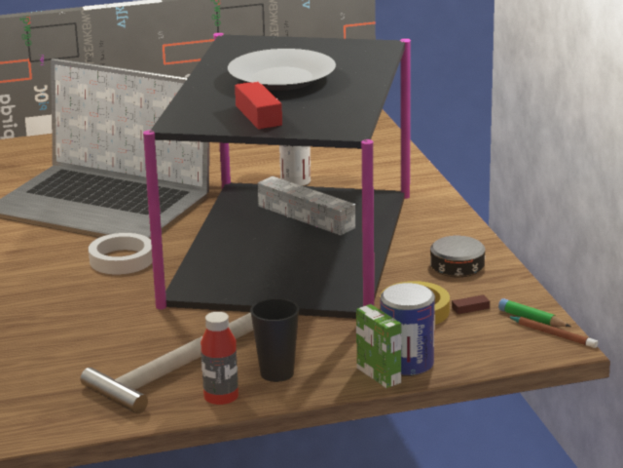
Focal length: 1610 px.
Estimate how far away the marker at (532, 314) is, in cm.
242.5
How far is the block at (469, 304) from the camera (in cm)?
248.0
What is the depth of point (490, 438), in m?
3.232
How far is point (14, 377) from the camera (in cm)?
223.0
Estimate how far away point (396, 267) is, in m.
2.514
